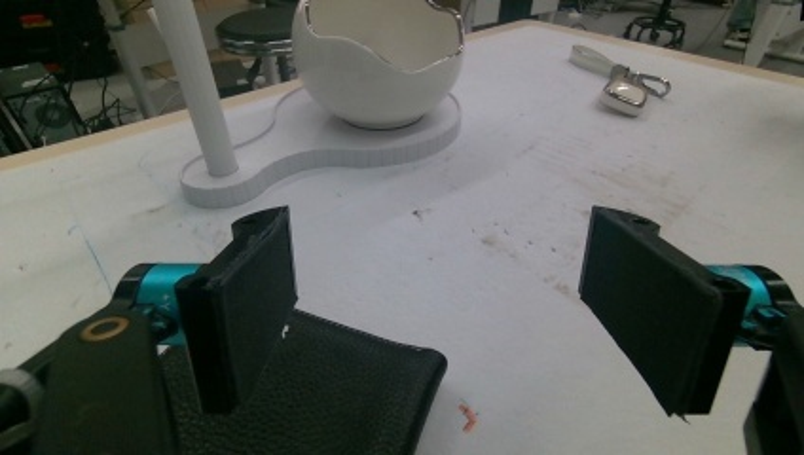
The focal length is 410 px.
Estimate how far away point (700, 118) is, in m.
0.396
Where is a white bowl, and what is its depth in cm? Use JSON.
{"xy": [359, 80], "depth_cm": 28.5}
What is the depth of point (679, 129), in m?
0.376
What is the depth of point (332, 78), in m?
0.291
